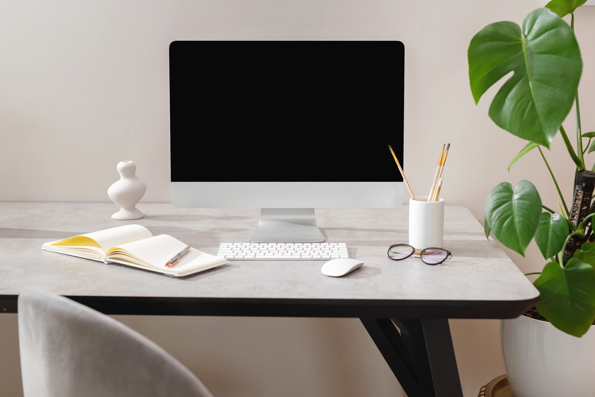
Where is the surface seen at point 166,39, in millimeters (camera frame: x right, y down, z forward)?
(-426, -518, 1445)

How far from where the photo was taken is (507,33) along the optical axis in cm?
79

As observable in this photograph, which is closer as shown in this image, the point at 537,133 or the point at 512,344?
the point at 537,133

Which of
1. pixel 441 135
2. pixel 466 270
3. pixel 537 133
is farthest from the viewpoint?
pixel 441 135

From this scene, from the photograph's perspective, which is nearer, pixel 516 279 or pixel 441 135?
pixel 516 279

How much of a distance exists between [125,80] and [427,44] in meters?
0.99

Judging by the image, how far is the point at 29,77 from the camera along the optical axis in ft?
4.88

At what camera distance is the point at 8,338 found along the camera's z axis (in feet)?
5.22

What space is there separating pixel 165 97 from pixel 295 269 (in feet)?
2.88

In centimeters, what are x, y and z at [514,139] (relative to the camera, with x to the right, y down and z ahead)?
(71, -19, 144)

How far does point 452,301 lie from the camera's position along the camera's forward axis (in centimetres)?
73

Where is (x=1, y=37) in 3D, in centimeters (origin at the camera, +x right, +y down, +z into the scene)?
(-98, -53, 147)

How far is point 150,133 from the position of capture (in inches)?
59.1

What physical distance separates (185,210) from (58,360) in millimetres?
966

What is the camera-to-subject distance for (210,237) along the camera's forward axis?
44.4 inches

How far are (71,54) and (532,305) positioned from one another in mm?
1506

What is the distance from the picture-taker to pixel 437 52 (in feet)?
4.62

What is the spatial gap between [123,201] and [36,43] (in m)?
0.66

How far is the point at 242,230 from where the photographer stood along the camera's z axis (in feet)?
3.91

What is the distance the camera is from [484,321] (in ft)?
5.11

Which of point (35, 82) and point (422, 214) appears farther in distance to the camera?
point (35, 82)

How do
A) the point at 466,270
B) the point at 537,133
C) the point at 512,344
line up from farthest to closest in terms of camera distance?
the point at 512,344, the point at 466,270, the point at 537,133

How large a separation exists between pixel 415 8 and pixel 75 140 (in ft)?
3.96
